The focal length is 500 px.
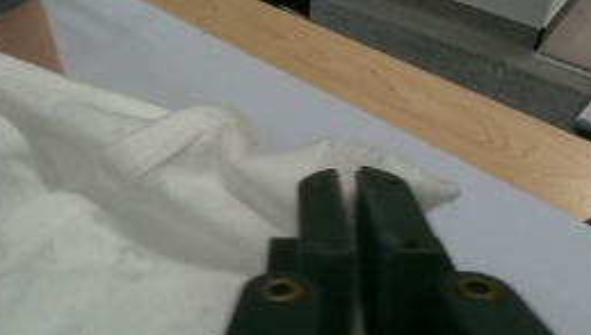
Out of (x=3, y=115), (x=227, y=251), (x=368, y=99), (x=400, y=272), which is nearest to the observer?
(x=400, y=272)

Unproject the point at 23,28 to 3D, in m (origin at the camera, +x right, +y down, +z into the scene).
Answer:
(-0.178, -0.091, 0.327)

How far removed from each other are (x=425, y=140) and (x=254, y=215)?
0.810 feet

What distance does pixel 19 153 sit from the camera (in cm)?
15.5

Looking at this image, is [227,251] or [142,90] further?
[142,90]

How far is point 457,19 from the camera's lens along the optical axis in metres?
1.655

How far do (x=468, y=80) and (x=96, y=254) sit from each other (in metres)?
1.451

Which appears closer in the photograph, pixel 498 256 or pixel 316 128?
pixel 498 256

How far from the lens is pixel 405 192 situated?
0.314ft

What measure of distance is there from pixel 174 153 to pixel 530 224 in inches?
8.63

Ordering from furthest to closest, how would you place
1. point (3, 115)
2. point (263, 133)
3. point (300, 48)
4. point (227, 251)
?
point (300, 48) → point (263, 133) → point (3, 115) → point (227, 251)

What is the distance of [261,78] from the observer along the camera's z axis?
1.251 feet

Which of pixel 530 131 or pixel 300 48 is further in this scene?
pixel 300 48

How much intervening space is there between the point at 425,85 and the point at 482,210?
0.500 ft

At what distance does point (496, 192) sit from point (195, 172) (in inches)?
8.41

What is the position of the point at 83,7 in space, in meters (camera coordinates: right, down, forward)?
(-0.193, -0.146, 0.457)

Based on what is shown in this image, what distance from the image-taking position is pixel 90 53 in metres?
0.404

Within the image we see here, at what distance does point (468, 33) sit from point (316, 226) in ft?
5.579

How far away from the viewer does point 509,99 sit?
1387 mm

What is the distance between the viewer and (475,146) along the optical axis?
354 millimetres

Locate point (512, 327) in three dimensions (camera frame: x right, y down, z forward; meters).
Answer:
(0.028, 0.020, 0.062)

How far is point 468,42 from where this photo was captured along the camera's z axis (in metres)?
1.590

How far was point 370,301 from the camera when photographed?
3.18 inches
